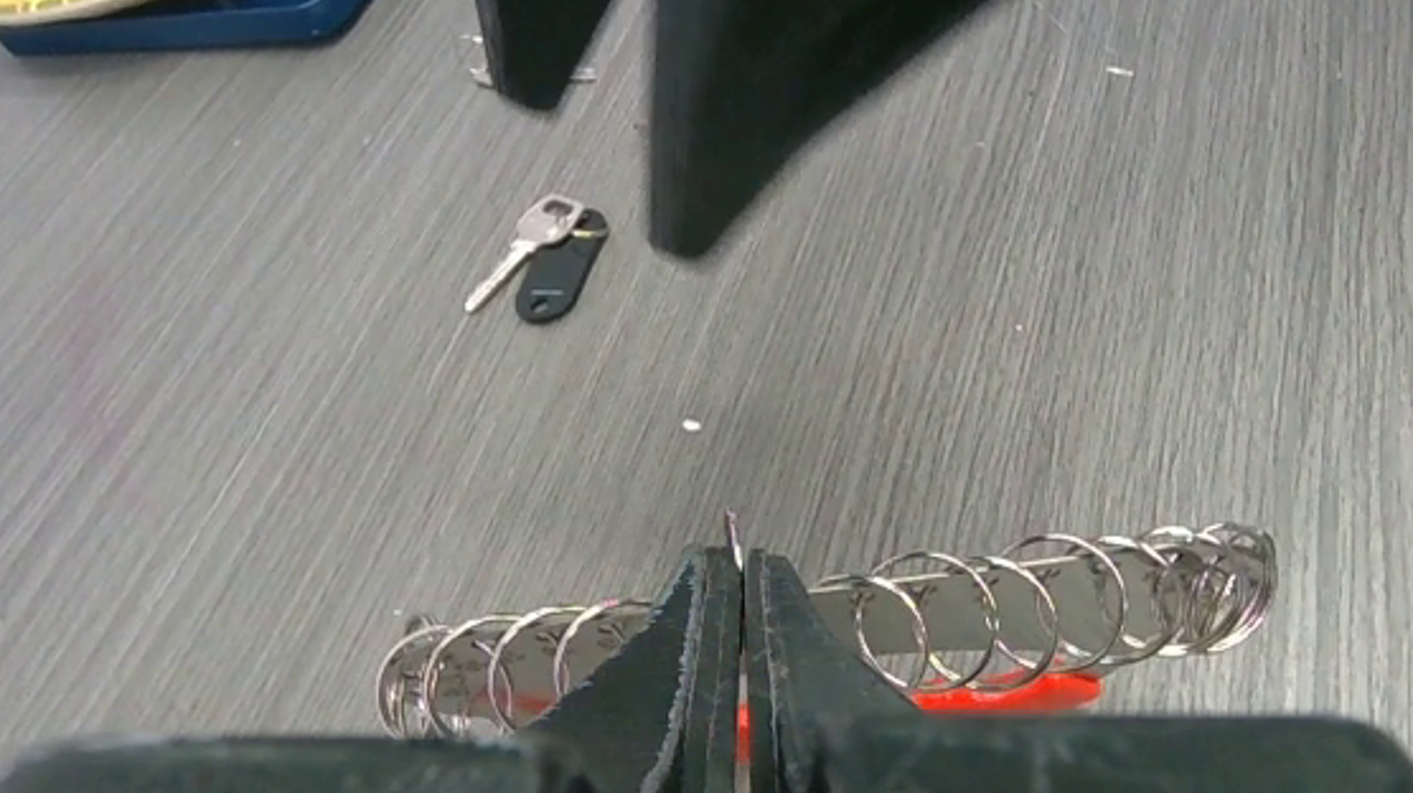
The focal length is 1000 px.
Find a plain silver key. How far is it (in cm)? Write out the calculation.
Location: (547, 222)
Edges: (466, 304), (572, 198)
Apparent size = √((572 − 466)² + (304 − 198)²) = 150 px
Physical size ≈ 5.2 cm
Depth = focal length × physical size ÷ apparent size = 1000 × 5.2 ÷ 150 = 34.7 cm
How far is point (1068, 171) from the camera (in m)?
0.307
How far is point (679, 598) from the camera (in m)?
0.121
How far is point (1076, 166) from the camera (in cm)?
30.7
